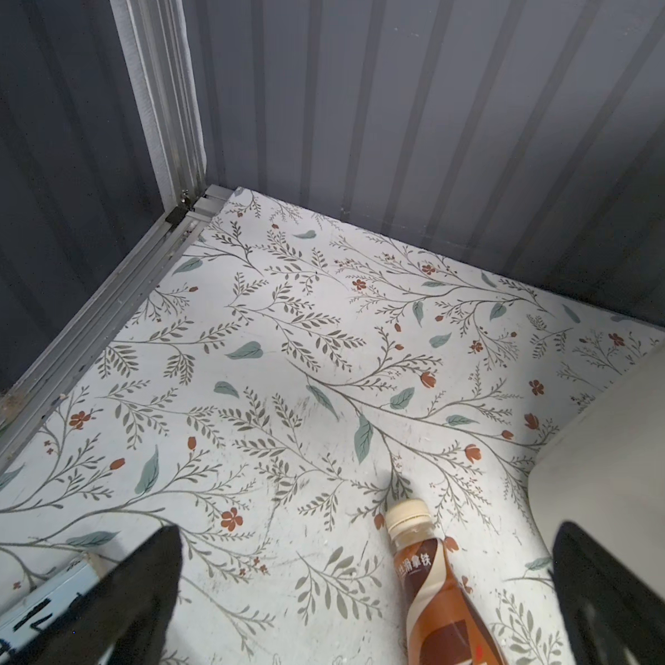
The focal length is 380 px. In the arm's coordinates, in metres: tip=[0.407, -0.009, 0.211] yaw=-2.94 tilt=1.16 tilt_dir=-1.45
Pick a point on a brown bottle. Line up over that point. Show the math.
Brown bottle: at (437, 598)
Spot straight below the gripper: (308, 619)
Offset right in the picture ≈ 0.075 m
Offset up in the picture ≈ 0.007 m
Picture right, in the arm's axes = (cos(yaw), sin(yaw)) = (cos(-2.94), sin(-2.94)) = (-0.980, -0.200)
Picture up, in the arm's axes = (-sin(yaw), cos(yaw)) = (0.200, -0.980)
Move = offset right × picture right + offset up × picture up = 0.075 × (-0.980, -0.200) + 0.007 × (0.200, -0.980) = (-0.072, -0.022) m
Goal = tip + move = (0.407, -0.009) + (-0.072, -0.022) = (0.335, -0.031) m
Distance to move = √((-0.072)² + (-0.022)²) = 0.075 m
Lined up before the move (within 0.02 m)? 0.075 ≥ 0.02, so no
